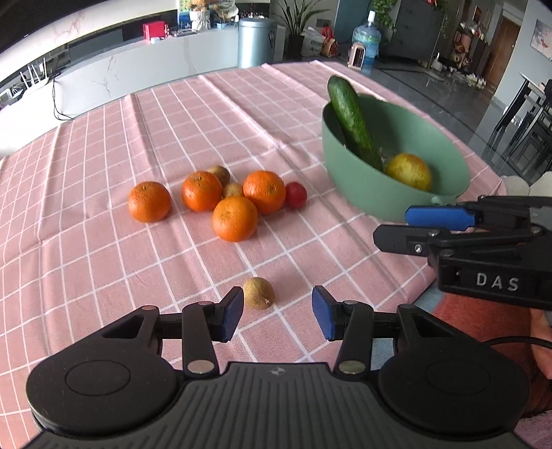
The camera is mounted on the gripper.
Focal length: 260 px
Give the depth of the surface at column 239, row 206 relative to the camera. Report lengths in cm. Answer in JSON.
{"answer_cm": 23.4}
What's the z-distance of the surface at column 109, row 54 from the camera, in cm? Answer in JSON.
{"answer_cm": 105.2}
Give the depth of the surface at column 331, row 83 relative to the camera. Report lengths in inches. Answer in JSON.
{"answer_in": 10.6}
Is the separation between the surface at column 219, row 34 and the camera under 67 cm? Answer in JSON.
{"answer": false}
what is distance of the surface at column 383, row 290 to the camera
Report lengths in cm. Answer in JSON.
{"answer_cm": 23.9}
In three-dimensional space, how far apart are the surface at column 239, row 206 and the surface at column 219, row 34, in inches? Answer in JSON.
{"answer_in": 67.8}
